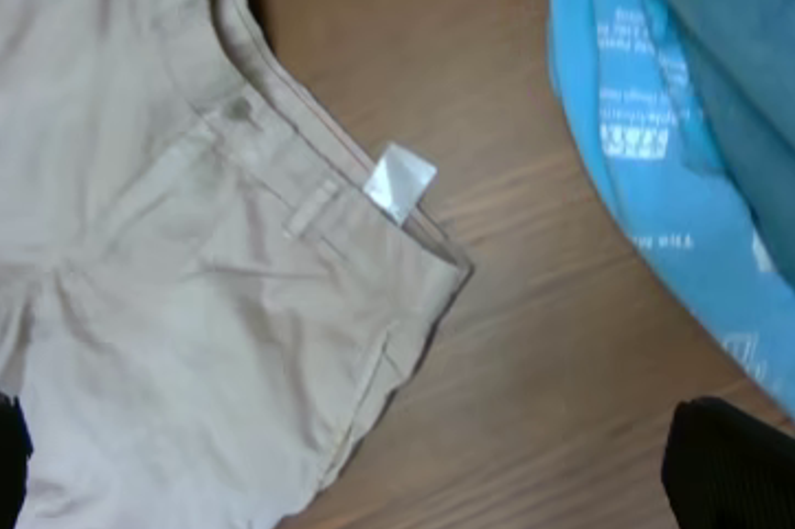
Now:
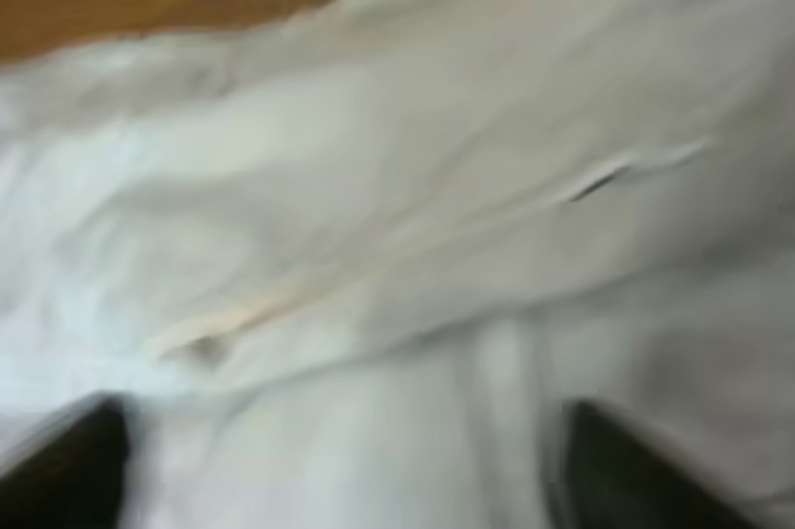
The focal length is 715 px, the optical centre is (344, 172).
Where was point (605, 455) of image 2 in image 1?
on the gripper
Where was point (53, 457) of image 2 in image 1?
on the gripper
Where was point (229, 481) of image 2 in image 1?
[215, 269]
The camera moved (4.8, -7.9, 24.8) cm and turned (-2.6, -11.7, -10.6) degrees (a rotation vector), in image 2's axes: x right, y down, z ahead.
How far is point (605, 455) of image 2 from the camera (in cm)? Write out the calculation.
In image 1: it moves with the camera, so can't triangulate
Estimated depth ≈ 7.5 cm
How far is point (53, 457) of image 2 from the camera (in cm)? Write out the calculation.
In image 1: it moves with the camera, so can't triangulate
Estimated depth ≈ 7.2 cm
